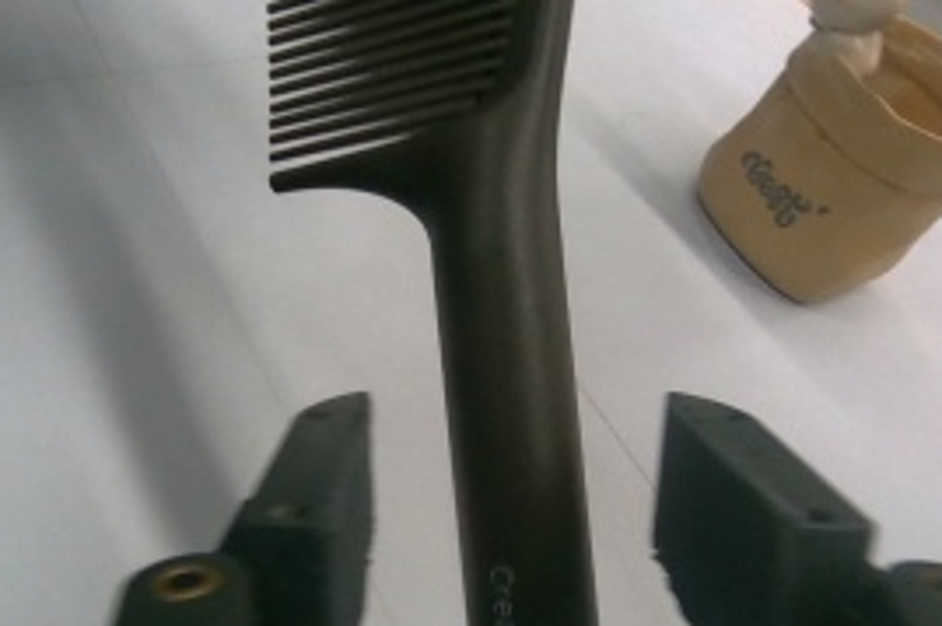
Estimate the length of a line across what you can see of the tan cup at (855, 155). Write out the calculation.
True span ~ 7.2 cm
Edge pixels: (778, 78), (927, 226)
Span in the image = sqrt((927 - 778)**2 + (226 - 78)**2) = 210 px
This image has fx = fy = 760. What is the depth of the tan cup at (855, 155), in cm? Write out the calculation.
Depth = focal length * true span / span in the image = 760 * 7.2 / 210 = 26.1 cm
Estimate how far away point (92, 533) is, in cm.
18.8
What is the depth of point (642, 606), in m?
0.211
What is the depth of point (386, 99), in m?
0.095
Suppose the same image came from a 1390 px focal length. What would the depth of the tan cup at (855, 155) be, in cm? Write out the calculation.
Depth = focal length * true span / span in the image = 1390 * 7.2 / 210 = 47.7 cm
